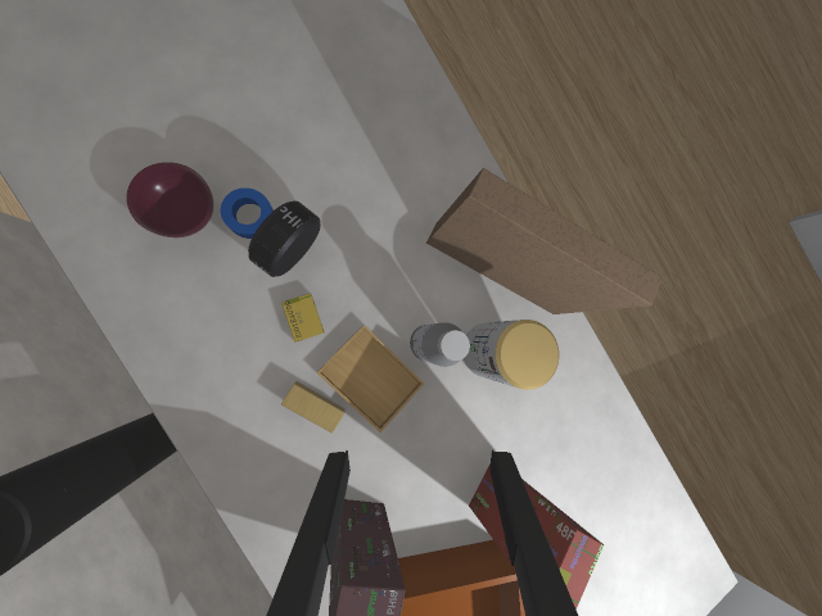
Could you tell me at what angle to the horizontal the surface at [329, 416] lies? 0°.
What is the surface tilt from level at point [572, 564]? 0°.
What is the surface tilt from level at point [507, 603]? 90°.
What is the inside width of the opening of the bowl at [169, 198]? 8cm.
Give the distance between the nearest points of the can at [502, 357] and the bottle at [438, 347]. 2cm.
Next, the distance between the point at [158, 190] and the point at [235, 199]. 9cm.
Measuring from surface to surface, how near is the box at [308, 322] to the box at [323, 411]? 5cm.
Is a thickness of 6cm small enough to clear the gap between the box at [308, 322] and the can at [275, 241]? No.
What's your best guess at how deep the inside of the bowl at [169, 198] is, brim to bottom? 3cm.
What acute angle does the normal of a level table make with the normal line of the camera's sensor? 12°.
